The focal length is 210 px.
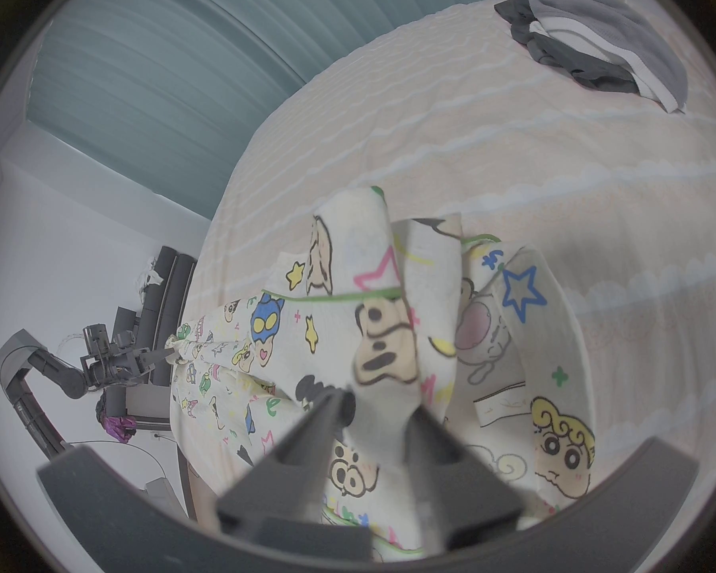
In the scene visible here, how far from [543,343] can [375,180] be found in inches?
7.59

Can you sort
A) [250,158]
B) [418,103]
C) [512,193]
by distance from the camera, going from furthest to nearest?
1. [250,158]
2. [418,103]
3. [512,193]

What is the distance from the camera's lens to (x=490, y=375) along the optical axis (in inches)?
3.73

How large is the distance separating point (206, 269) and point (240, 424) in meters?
0.462

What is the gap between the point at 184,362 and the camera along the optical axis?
340mm

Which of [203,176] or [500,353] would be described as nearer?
[500,353]

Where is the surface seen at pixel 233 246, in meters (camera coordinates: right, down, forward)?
(-0.259, -0.082, 0.385)

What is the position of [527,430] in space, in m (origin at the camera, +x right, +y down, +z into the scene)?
(0.087, 0.075, 0.073)

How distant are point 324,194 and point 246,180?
18.17 inches

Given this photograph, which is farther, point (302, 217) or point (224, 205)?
point (224, 205)

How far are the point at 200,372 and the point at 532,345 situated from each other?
1.379ft

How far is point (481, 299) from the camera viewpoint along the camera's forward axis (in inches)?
4.31

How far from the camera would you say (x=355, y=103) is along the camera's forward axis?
30.1 cm

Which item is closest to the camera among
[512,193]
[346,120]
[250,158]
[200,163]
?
[512,193]

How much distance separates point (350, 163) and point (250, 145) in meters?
0.967

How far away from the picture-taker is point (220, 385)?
21.6 centimetres

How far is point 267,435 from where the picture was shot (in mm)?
127

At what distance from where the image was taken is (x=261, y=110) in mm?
1009

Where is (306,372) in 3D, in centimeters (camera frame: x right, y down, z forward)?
(-3.9, 6.4, 14.6)

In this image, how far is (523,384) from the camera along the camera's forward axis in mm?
83

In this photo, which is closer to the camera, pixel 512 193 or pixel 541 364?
pixel 541 364

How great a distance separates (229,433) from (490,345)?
0.279 meters

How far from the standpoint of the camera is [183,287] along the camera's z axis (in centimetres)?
156.5
